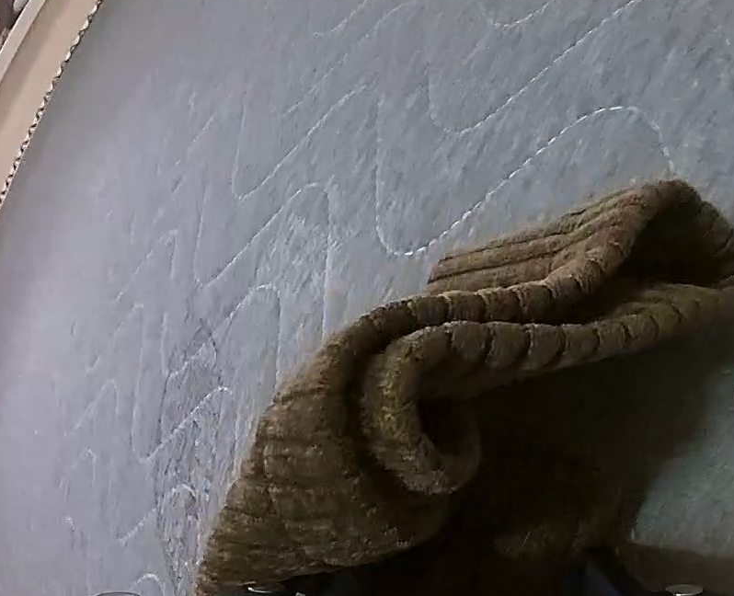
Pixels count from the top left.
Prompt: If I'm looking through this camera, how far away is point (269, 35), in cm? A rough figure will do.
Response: ~45 cm

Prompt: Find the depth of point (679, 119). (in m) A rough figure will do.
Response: ~0.19 m

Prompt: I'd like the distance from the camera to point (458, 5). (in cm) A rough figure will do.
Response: ~29 cm

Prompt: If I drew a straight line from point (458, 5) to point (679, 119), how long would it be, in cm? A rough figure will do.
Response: ~14 cm

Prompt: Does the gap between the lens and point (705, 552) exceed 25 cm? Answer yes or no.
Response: no

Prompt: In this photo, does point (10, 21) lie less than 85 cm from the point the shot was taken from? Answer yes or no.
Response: no

